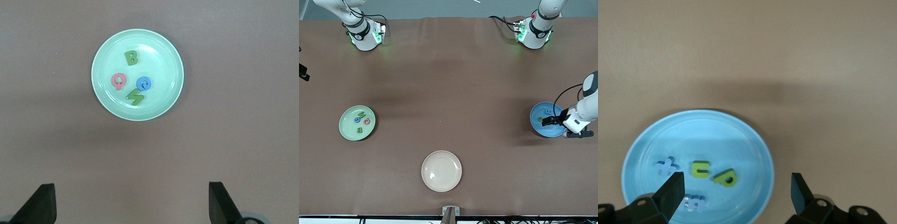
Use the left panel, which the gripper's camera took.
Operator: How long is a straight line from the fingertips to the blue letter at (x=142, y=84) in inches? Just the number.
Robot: 16.6
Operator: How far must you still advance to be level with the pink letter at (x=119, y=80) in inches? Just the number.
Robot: 16.7
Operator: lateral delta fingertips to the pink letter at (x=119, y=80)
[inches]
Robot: left by 2.0
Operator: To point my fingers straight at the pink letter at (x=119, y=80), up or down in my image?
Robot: up
